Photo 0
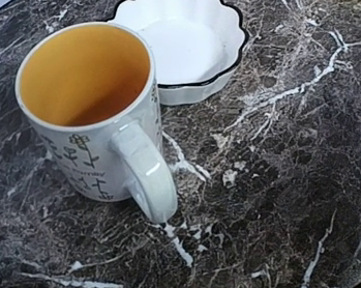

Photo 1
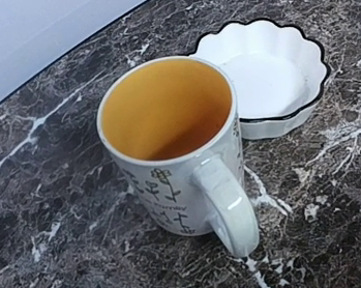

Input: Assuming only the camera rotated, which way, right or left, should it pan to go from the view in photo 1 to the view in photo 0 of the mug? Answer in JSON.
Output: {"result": "right"}
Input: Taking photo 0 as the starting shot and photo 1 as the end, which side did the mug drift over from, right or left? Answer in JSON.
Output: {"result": "left"}
